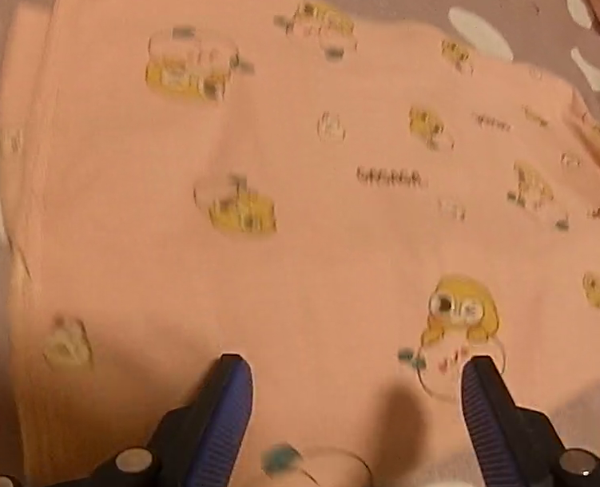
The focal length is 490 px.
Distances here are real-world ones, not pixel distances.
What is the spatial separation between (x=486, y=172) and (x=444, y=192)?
37mm

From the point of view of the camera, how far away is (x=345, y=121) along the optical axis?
203 mm

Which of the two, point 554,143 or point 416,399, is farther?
point 554,143

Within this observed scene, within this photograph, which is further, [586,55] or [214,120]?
[586,55]

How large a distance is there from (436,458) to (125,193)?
126 millimetres

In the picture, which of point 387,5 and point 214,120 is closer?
point 214,120

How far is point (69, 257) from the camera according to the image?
12.3 cm

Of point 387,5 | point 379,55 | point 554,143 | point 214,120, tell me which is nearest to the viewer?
point 214,120

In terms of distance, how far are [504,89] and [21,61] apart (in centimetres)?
27.3

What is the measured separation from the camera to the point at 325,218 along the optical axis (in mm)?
171

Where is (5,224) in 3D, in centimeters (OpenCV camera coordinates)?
(-8.8, -0.5, 12.7)

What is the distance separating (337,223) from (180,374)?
79 millimetres

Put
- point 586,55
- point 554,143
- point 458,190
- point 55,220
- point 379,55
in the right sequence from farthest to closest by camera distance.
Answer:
point 586,55
point 554,143
point 379,55
point 458,190
point 55,220

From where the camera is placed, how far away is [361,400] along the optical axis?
141 millimetres

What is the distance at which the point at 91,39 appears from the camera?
6.59 inches

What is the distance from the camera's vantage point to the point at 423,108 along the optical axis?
0.233 m

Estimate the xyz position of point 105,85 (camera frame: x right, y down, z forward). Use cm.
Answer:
(-7.1, -5.6, 16.0)

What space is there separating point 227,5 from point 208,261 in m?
0.136

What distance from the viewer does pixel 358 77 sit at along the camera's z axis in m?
0.224

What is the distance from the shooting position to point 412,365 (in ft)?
0.508

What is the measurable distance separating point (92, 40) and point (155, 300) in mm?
110

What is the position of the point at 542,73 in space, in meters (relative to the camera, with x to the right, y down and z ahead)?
(0.181, -0.131, 0.325)

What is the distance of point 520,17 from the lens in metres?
0.437
